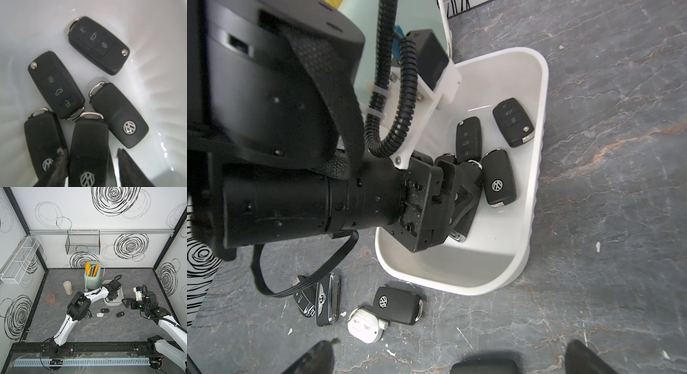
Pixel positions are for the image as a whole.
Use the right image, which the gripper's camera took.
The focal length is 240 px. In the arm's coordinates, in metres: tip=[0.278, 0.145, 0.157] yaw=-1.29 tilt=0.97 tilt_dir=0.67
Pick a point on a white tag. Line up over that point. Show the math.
White tag: pixel (366, 325)
Where the gripper would land: (530, 332)
Error right in the picture ~ -0.192 m
Error up in the picture ~ 0.003 m
Picture right, in the arm's axes = (cos(yaw), sin(yaw)) = (cos(-1.29), sin(-1.29)) = (0.277, -0.961)
Picture up, in the arm's axes = (-sin(yaw), cos(yaw)) = (0.961, 0.277)
Move = error right * picture right + error up * picture up = -0.192 * (0.277, -0.961) + 0.003 * (0.961, 0.277) = (-0.050, 0.185) m
Goal = tip + move = (0.278, 0.145) + (-0.050, 0.185) = (0.228, 0.330) m
Length of the move = sqrt((-0.050)**2 + 0.185**2) = 0.192 m
Lined up already (within 0.02 m)? 0.192 >= 0.02, so no
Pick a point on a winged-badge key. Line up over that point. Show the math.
Winged-badge key: pixel (327, 298)
Where the gripper would land: (530, 332)
Error right in the picture ~ -0.268 m
Error up in the picture ~ 0.033 m
Picture right, in the arm's axes = (cos(yaw), sin(yaw)) = (cos(-1.29), sin(-1.29)) = (0.277, -0.961)
Picture up, in the arm's axes = (-sin(yaw), cos(yaw)) = (0.961, 0.277)
Move = error right * picture right + error up * picture up = -0.268 * (0.277, -0.961) + 0.033 * (0.961, 0.277) = (-0.043, 0.267) m
Goal = tip + move = (0.278, 0.145) + (-0.043, 0.267) = (0.235, 0.412) m
Length of the move = sqrt((-0.043)**2 + 0.267**2) = 0.270 m
Lined up already (within 0.02 m)? 0.270 >= 0.02, so no
